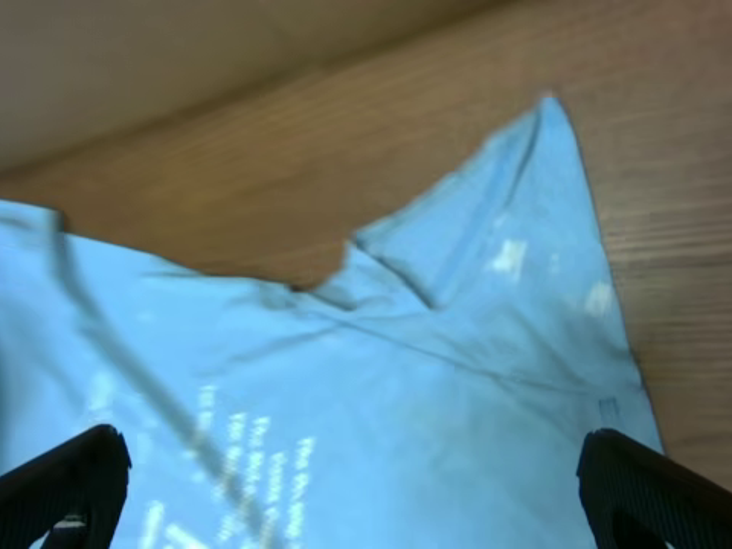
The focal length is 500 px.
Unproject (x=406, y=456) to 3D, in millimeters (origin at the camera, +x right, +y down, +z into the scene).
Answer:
(26, 116, 316)

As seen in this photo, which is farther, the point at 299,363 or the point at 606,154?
the point at 299,363

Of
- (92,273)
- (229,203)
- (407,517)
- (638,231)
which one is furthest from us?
(92,273)

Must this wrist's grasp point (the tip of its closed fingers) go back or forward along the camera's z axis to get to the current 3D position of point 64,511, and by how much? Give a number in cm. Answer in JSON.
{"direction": "back", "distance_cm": 2.1}

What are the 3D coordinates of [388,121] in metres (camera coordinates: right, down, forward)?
(0.015, -0.105, 0.339)

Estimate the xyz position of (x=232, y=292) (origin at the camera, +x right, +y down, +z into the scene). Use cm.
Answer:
(-10.3, 1.3, 38.0)

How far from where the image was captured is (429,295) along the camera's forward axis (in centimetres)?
31.8

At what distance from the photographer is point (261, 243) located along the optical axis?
0.374m

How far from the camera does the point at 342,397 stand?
33.7cm

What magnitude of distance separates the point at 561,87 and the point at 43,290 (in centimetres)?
48.4

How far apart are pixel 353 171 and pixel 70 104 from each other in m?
0.258

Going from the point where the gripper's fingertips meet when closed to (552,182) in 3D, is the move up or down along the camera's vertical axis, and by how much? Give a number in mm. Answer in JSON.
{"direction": "up", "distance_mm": 89}

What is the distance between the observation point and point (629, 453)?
0.265 feet

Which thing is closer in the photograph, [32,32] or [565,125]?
[565,125]

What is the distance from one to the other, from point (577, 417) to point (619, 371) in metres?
0.034

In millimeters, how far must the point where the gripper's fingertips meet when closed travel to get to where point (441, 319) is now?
225

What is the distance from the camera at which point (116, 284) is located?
0.432 metres

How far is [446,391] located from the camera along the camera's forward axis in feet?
1.015

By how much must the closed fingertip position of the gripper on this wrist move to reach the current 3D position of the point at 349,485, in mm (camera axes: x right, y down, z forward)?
(-8, 107, 235)

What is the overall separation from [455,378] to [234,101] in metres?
0.276

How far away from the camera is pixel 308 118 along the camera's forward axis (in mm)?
366

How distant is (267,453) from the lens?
1.170ft

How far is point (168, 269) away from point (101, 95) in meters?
0.154

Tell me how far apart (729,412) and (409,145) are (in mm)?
233

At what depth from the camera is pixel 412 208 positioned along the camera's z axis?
1.074 feet

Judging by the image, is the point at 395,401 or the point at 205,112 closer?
the point at 395,401

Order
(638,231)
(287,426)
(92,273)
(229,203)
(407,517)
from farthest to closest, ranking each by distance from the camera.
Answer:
1. (92,273)
2. (229,203)
3. (287,426)
4. (407,517)
5. (638,231)
